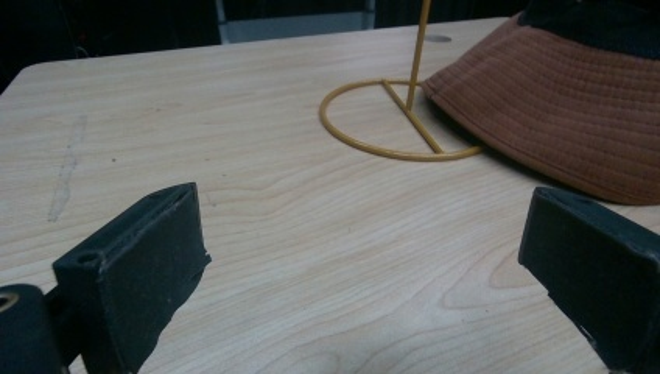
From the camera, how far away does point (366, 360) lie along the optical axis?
0.132 metres

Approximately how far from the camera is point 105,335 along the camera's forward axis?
5.8 centimetres

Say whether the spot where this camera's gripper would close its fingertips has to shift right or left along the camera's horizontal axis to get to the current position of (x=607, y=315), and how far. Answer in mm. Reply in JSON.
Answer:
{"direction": "right", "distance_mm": 46}

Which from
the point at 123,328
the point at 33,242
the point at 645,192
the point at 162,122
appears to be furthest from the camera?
the point at 162,122

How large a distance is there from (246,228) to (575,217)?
0.512 feet

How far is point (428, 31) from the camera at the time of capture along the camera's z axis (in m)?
0.564

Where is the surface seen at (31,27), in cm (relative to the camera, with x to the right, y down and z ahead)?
(-102.4, -54.9, 115.4)

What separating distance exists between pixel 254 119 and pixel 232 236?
14.8 cm

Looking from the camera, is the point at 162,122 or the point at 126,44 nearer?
the point at 162,122

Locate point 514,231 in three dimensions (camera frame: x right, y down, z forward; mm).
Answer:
(104, 25, 190)

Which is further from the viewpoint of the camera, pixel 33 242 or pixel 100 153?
pixel 100 153

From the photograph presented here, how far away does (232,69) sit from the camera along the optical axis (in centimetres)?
41.1

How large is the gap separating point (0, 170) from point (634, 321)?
33.8 cm

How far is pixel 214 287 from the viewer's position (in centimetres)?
15.9

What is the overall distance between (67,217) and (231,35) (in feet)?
5.403

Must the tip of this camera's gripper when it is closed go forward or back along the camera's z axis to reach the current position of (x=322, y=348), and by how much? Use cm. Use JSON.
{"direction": "forward", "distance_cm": 2.2}

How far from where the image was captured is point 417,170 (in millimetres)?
240

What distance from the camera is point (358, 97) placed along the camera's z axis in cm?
34.5

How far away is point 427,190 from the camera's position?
22.1 centimetres

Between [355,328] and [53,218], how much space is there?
186 millimetres

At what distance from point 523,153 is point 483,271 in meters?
0.116

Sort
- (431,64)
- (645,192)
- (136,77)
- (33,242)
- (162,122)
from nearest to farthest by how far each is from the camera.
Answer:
(33,242) → (645,192) → (162,122) → (136,77) → (431,64)

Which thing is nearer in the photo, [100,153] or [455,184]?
[455,184]

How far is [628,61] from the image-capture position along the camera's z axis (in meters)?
0.220

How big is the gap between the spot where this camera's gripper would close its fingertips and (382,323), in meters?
0.061

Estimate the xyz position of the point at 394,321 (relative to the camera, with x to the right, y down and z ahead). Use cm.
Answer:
(2.8, 5.8, 14.5)

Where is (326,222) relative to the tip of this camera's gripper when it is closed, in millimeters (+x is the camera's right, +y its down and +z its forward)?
(-12, 13, 83)
